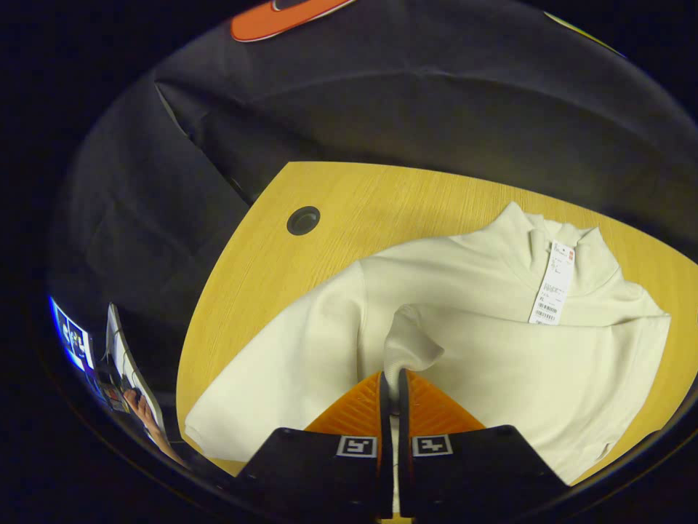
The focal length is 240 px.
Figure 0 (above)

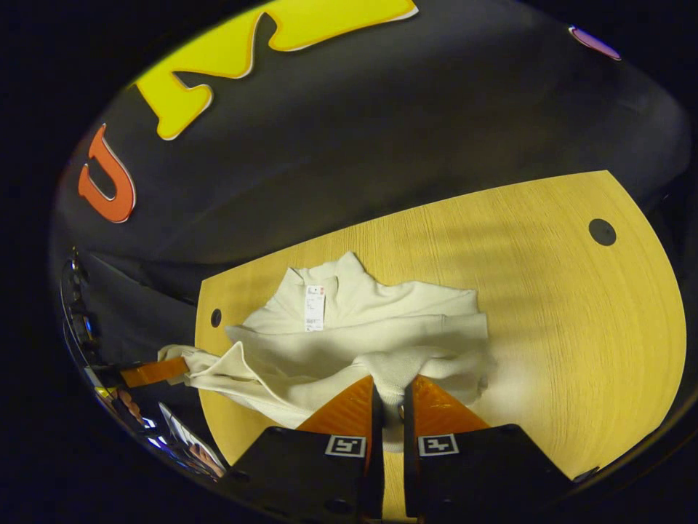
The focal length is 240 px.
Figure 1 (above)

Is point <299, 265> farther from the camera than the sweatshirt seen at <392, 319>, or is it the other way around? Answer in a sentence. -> Between point <299, 265> and the sweatshirt seen at <392, 319>, the object deeper in the scene is point <299, 265>.
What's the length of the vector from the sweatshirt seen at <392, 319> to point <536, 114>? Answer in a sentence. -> Measured point to point, the sweatshirt seen at <392, 319> and point <536, 114> are 0.418 metres apart.
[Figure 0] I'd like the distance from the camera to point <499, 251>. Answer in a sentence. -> The z-distance from the camera to point <499, 251> is 0.234 metres.
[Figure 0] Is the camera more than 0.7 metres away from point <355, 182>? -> No.
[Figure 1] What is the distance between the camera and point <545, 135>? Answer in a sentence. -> Point <545, 135> has a depth from the camera of 0.217 metres.
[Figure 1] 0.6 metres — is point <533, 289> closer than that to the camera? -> Yes.
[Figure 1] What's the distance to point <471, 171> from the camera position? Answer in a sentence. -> Along the camera's viewing axis, point <471, 171> is 0.325 metres out.
